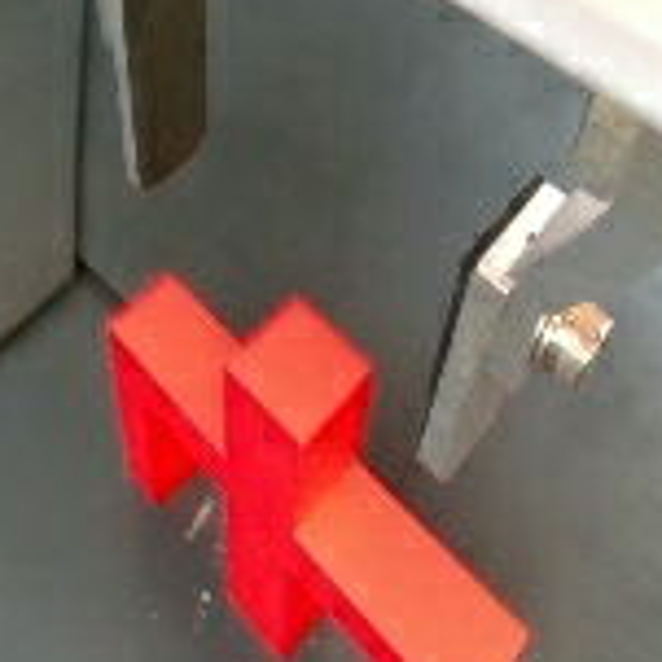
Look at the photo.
<question>camera-to-point at (67, 76) minus camera-to-point at (558, 155)?</question>
<answer>8.0 centimeters.</answer>
<question>Is the point at (151, 611) nearer the camera than the point at (405, 528) is?</question>
<answer>No.</answer>
<question>Quick one: the point at (234, 396) or the point at (558, 567), which is farther out from the camera?</question>
<answer>The point at (558, 567).</answer>
<question>Report the point-to-point distance between the point at (558, 567) and the point at (558, 155).</question>
<answer>11.1 centimeters.</answer>
<question>Between the point at (405, 528) and the point at (151, 611), what's the distance?</question>
<answer>10.9 centimeters.</answer>
<question>If I'm looking through this camera, how far away is the point at (282, 269)?</question>
<answer>30.0 centimeters.</answer>
<question>Compute the norm of the vector from the point at (67, 76) to the point at (234, 396).</question>
<answer>21.4 centimeters.</answer>
